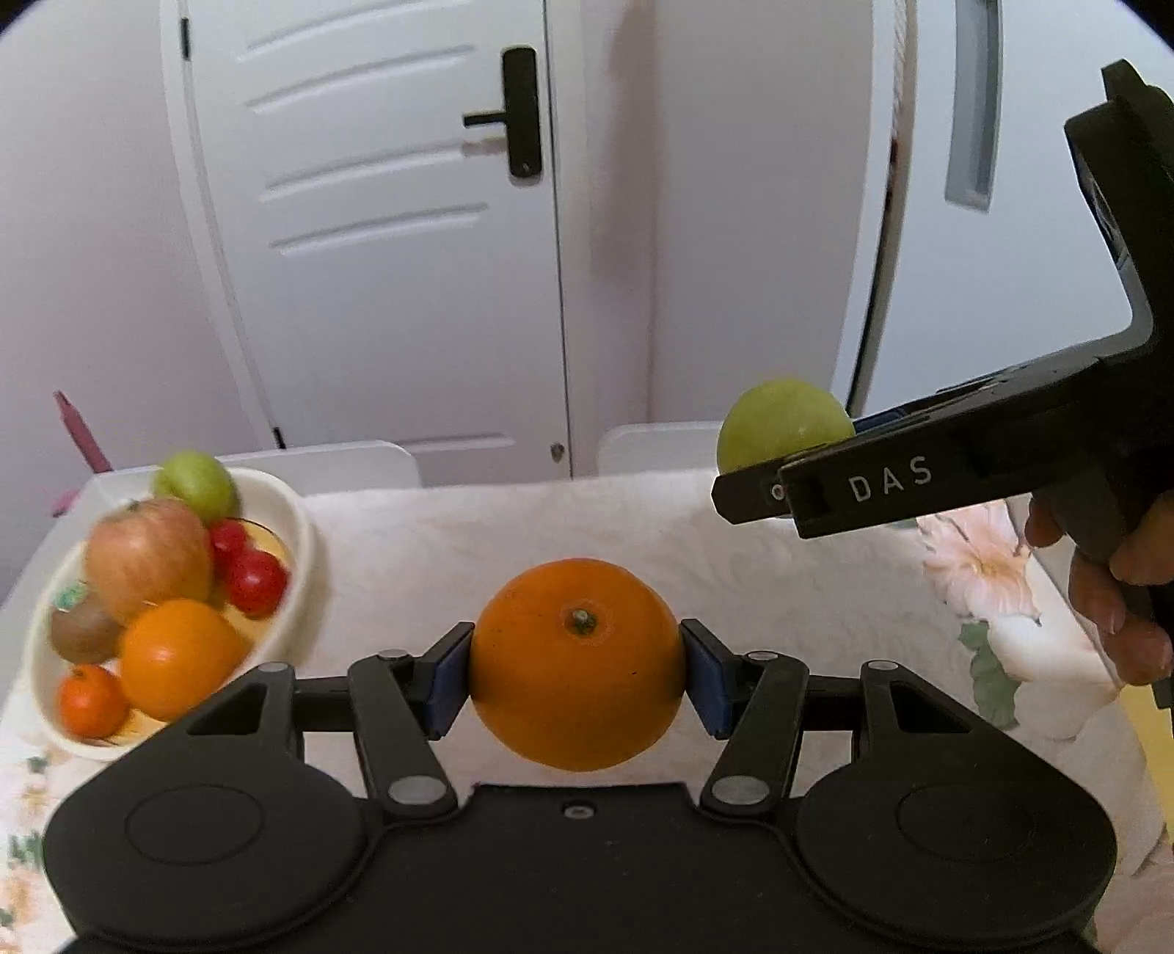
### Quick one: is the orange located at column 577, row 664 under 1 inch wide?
no

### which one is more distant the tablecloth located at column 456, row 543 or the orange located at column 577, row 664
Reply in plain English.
Depth comparison of the tablecloth located at column 456, row 543 and the orange located at column 577, row 664: the farther is the tablecloth.

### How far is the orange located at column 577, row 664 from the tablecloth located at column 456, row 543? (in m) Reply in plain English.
The straight-line distance between the orange located at column 577, row 664 and the tablecloth located at column 456, row 543 is 0.18 metres.

